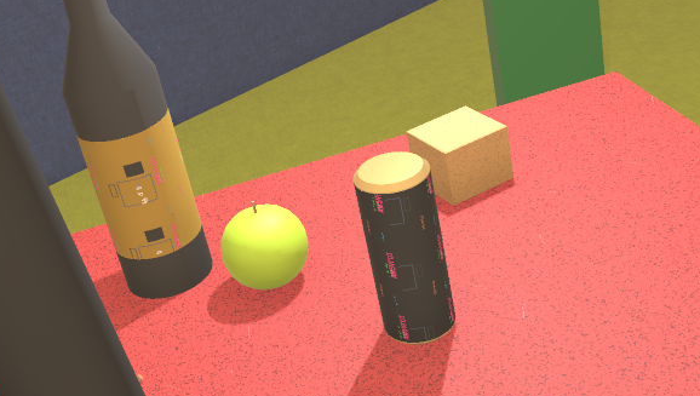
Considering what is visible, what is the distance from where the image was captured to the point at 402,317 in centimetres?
74.6

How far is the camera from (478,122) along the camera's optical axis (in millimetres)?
928

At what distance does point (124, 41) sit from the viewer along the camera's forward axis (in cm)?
79.2

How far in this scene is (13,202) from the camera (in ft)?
1.054

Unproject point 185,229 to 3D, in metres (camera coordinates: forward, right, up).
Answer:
(0.860, -0.135, -0.026)

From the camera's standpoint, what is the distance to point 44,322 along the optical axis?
342mm

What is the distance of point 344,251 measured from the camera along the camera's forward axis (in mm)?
886

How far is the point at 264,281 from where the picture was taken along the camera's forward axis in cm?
82.8

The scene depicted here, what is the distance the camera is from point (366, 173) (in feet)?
2.338

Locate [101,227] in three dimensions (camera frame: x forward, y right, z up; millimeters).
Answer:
(1004, -240, -28)

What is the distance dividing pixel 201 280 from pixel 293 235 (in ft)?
0.349

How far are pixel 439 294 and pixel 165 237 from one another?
0.241 meters

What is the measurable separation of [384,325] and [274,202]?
0.249m

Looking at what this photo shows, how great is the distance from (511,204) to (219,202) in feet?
0.922

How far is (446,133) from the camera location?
922 millimetres

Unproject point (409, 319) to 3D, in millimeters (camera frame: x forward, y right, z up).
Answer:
(744, 42, -85)
